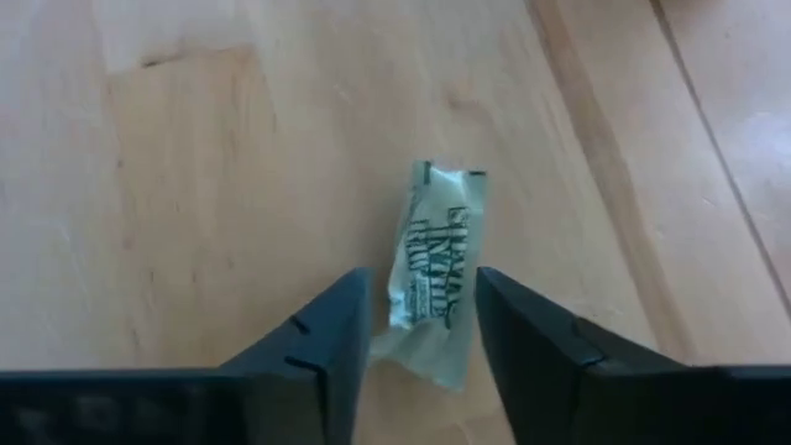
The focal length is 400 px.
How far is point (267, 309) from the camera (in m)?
0.108
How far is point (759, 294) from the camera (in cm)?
12.0
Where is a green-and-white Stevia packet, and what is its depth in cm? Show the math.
Location: (427, 339)
Opposite edges: (416, 372), (460, 170)
Apparent size = sqrt((460 - 416)^2 + (372 - 170)^2) = 207 px
Physical size ≈ 5.5 cm
Depth = focal length * physical size / apparent size = 400 * 5.5 / 207 = 10.6 cm
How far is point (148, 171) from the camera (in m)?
0.111
